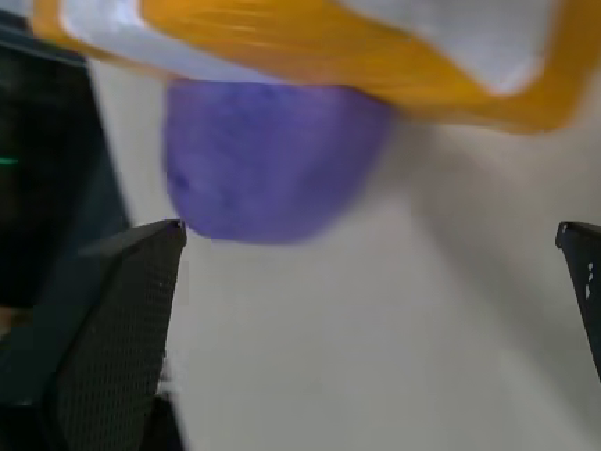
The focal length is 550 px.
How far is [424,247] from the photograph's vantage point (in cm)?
16.3

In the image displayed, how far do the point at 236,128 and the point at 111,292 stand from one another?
9.8 centimetres

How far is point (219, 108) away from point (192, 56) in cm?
3.2

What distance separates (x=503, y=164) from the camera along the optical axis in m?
0.14

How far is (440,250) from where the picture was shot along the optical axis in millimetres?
158

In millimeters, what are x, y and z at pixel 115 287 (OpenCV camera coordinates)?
(-24, 8, 73)

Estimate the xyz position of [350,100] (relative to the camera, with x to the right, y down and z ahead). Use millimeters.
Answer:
(13, -32, 140)

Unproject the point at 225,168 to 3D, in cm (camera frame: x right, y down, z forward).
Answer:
(-2.3, -1.7, 16.6)

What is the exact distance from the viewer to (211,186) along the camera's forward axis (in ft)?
0.56

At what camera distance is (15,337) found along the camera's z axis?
0.210ft

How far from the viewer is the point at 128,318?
7.6 centimetres

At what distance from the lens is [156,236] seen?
9.0 centimetres

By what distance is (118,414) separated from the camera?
7.2cm

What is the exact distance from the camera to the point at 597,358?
8.8 cm
